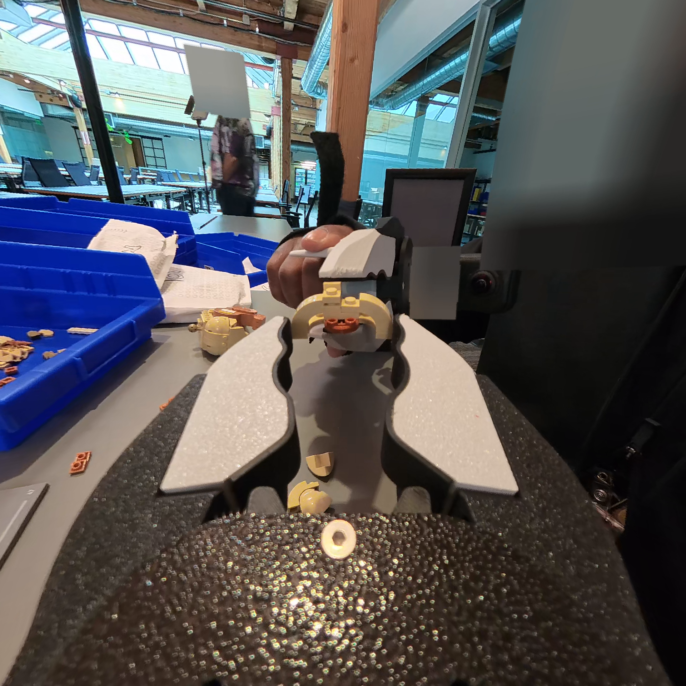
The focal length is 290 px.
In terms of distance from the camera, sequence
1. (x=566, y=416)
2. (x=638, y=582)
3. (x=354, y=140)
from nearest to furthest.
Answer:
(x=638, y=582)
(x=566, y=416)
(x=354, y=140)

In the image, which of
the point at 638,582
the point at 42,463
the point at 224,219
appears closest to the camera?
the point at 638,582

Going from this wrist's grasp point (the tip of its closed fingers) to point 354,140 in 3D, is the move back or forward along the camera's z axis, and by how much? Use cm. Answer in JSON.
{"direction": "forward", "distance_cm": 130.8}

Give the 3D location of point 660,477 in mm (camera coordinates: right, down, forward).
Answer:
(205, 87, 186)

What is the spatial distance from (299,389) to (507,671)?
27.6 cm

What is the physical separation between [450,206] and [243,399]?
85.1cm

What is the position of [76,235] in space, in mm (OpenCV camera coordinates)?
(-435, -176, 471)

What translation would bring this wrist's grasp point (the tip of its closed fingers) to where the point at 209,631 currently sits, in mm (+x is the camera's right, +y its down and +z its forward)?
(-17, 50, -103)

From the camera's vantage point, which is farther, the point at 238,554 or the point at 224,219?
the point at 224,219

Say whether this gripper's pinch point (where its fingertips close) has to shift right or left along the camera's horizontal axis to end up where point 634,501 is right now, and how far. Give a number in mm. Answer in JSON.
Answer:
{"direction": "right", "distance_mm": 197}

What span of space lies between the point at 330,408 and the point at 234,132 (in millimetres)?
2092

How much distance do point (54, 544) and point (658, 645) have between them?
333mm

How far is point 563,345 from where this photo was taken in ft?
0.822

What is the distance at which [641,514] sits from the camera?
0.616 feet

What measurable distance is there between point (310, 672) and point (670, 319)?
0.254m

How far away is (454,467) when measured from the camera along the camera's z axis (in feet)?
0.212

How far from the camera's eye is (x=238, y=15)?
4204mm

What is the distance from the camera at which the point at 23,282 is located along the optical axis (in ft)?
1.107

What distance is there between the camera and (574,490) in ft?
0.198

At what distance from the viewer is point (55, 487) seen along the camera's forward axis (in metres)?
0.189

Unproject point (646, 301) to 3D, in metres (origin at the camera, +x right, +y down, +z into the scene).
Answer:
(0.202, -0.027, 0.191)

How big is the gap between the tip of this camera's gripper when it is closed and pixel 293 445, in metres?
0.079

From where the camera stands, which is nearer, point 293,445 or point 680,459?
point 293,445

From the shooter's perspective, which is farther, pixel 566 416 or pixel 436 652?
pixel 566 416

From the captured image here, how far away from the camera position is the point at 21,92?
4.731 m

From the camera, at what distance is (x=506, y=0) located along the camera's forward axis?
85.75 inches

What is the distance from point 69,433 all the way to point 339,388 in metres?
0.230
